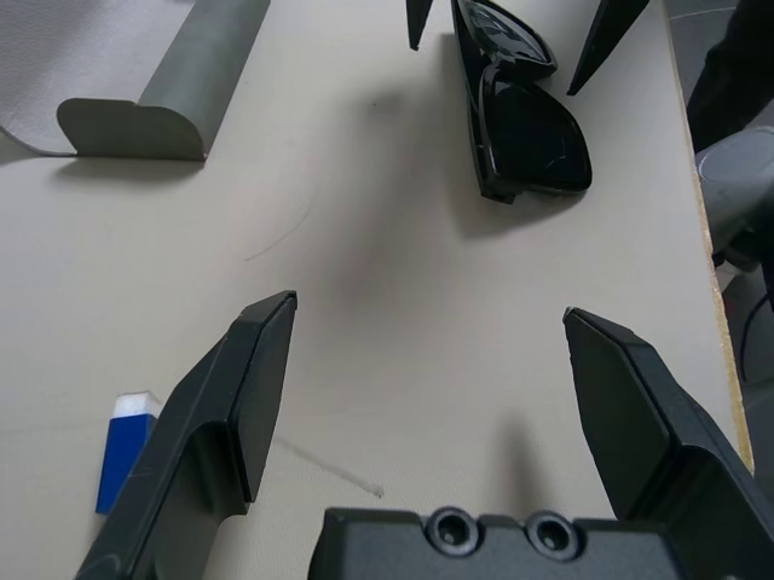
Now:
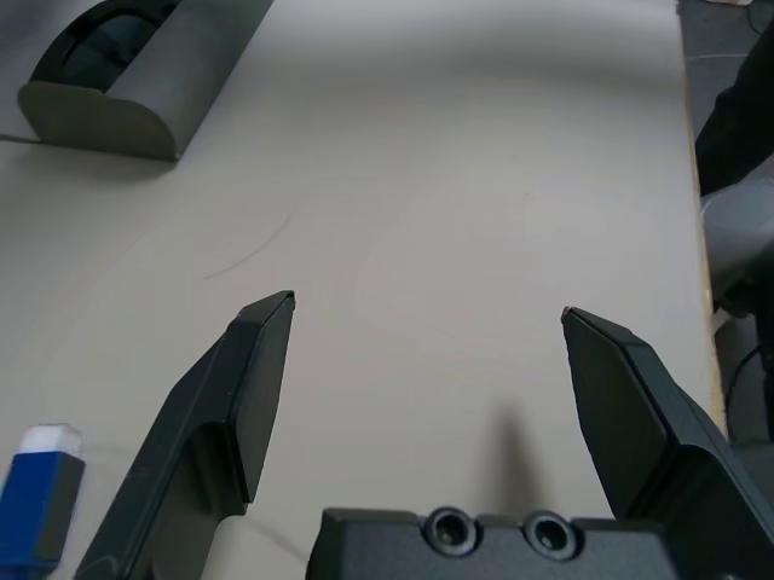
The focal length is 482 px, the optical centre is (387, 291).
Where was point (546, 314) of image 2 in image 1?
[560, 265]
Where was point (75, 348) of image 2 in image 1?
[140, 332]
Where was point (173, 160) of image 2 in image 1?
[202, 159]
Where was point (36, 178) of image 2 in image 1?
[79, 186]
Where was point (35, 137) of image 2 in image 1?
[72, 150]
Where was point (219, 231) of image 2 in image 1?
[252, 218]
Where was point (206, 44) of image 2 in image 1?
[218, 47]
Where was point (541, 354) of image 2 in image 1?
[559, 300]
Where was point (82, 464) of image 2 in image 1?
hidden
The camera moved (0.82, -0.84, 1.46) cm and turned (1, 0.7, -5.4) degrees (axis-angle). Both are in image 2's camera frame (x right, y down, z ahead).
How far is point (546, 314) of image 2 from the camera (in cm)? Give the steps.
Same point in image 1: (560, 265)
Lens distortion: small
Corrected for the turn = (560, 265) rotated by (-1, -0.7, 5.4) degrees = (555, 290)
Disparity in y = 290 - 314 = -24 px
Pixels from centre = 290 - 291 = -1 px
Depth = (focal length * move down - pixels from centre * move ahead) / disparity = (482 * (-0.84) - (-1) * 1.46) / (-24) = (-404.88 - (-1.46)) / (-24) = -403.42 / (-24) = 16.8 cm
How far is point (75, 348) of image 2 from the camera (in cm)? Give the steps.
Same point in image 1: (140, 332)
Lens distortion: small
Corrected for the turn = (140, 332) rotated by (-1, -0.7, 5.4) degrees = (129, 317)
Disparity in x = 129 - 75 = 54 px
Pixels from centre = 129 - 387 = -258 px
Depth = (focal length * move right - pixels from centre * move ahead) / disparity = (482 * 0.82 - (-258) * 1.46) / 54 = (395.24 - (-376.68)) / 54 = 771.92 / 54 = 14.3 cm
